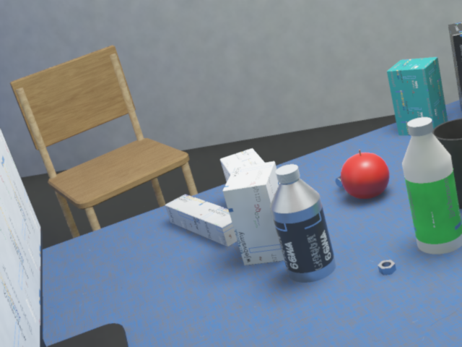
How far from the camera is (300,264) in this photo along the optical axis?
93.3 centimetres

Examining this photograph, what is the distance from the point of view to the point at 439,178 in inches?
34.67

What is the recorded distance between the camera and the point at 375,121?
143.88 inches

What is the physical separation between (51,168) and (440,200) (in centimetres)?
201.0

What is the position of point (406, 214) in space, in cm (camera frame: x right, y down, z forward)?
(26.0, 6.1, 104.3)

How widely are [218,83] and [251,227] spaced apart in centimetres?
289.3

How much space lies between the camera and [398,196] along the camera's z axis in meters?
1.102

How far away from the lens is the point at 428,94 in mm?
1259

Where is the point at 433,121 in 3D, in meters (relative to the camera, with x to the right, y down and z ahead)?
(0.368, -0.095, 1.277)

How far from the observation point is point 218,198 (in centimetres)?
128.5

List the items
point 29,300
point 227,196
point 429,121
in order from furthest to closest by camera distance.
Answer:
point 227,196 > point 429,121 > point 29,300

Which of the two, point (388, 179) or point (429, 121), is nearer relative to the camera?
point (429, 121)

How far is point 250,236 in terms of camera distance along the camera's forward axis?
100.6cm

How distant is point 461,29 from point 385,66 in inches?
93.63

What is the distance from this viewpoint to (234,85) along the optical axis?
12.524 ft

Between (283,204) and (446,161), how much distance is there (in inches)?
8.34

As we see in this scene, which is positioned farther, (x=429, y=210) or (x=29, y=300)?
(x=429, y=210)
